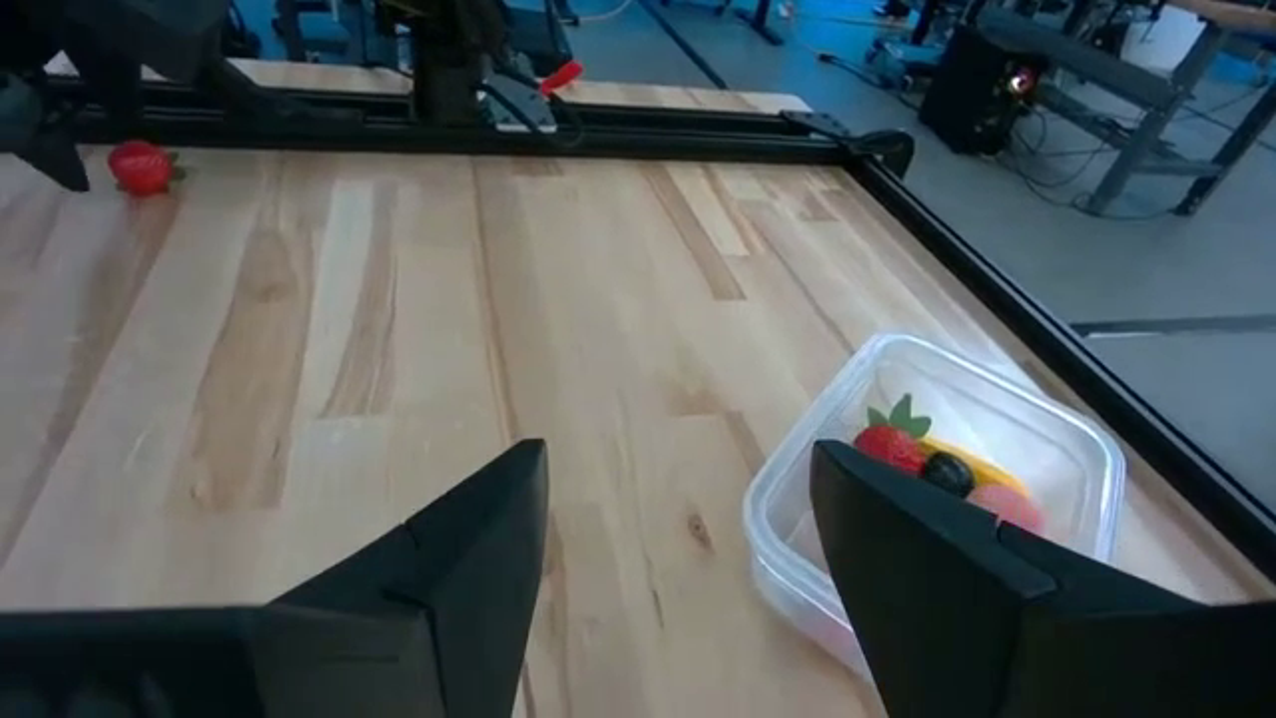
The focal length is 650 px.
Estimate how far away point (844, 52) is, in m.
4.043
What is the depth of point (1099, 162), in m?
3.158
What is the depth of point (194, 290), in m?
0.354
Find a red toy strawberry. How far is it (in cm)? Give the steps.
Location: (140, 162)
Opposite edges: (136, 140), (153, 193)
Apparent span = sqrt((153 - 136)**2 + (193 - 140)**2) = 56 px
Real span ~ 3.4 cm
Depth = focal length * real span / apparent span = 650 * 3.4 / 56 = 39.5 cm
